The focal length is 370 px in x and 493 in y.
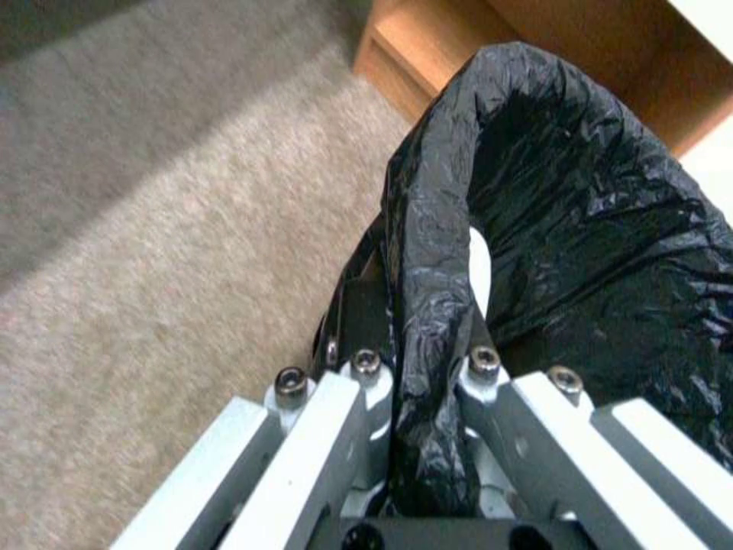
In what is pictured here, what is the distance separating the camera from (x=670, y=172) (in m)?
0.185

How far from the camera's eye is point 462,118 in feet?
0.480

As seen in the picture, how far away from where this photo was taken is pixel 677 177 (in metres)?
0.184
